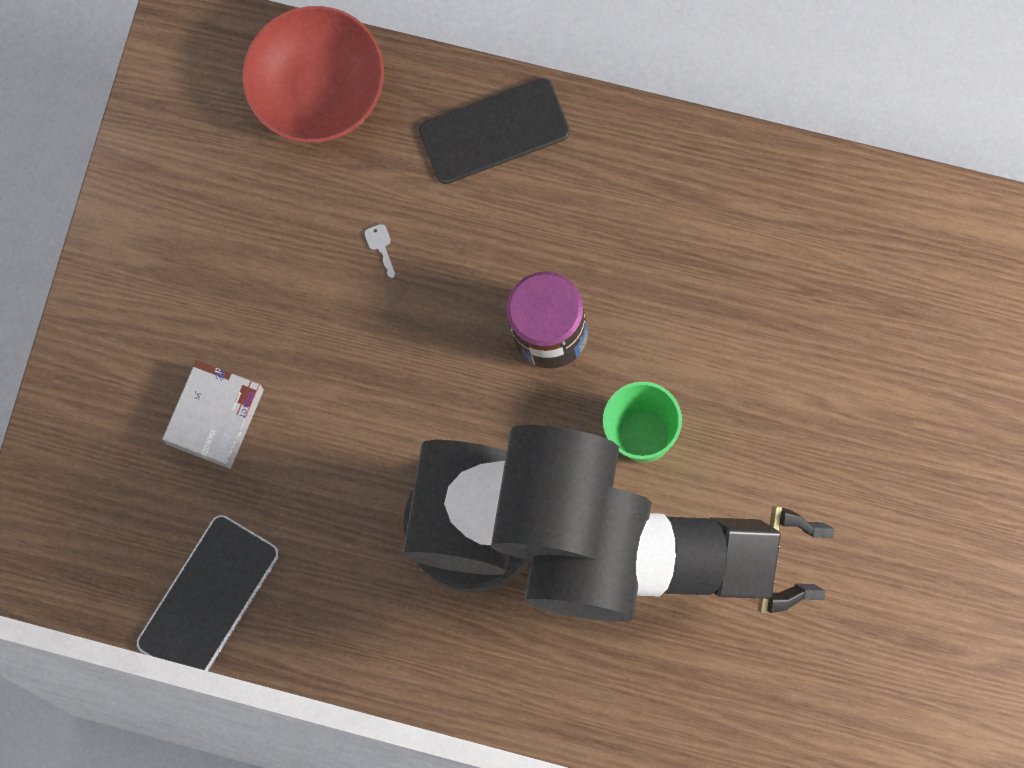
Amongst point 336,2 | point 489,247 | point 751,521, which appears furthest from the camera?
point 336,2

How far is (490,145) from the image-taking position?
3.281 metres

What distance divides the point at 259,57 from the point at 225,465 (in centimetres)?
42.0

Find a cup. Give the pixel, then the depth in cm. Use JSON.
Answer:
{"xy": [642, 421], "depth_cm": 321.5}

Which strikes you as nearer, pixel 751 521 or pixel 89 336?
pixel 751 521

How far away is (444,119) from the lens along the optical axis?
329.0cm

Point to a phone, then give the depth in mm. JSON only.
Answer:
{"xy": [209, 595], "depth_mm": 3204}

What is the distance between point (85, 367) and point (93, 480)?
0.116 meters

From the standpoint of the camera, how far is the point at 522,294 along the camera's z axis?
10.306 ft

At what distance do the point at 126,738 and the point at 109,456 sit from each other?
0.745m

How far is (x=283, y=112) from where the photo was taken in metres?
3.303

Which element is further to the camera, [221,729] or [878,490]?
[221,729]

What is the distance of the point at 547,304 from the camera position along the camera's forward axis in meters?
3.137

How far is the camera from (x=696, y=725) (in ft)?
10.342

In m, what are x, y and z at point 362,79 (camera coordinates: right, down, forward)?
(-0.152, -0.310, 3.304)

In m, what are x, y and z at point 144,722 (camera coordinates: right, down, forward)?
(-0.412, 0.380, 3.646)

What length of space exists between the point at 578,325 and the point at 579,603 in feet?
1.104

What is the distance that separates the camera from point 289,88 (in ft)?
10.869

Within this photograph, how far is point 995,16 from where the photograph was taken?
4.016m
